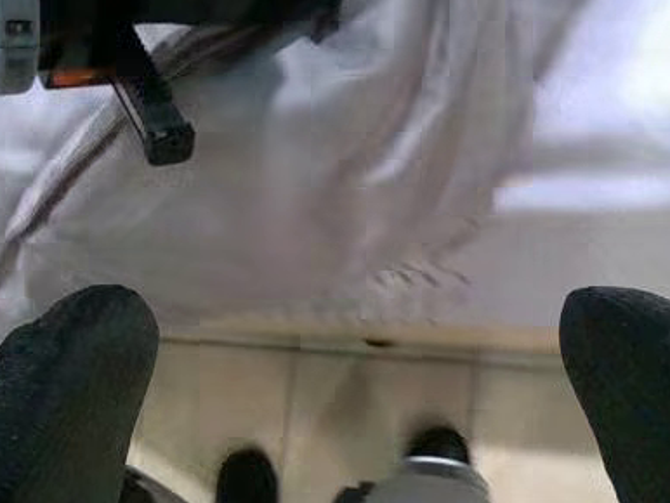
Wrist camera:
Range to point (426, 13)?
Approximately 24.2 centimeters.

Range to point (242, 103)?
Approximately 25.0 centimeters.

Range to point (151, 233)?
Approximately 28.1 centimeters.

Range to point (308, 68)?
Approximately 24.4 centimeters.

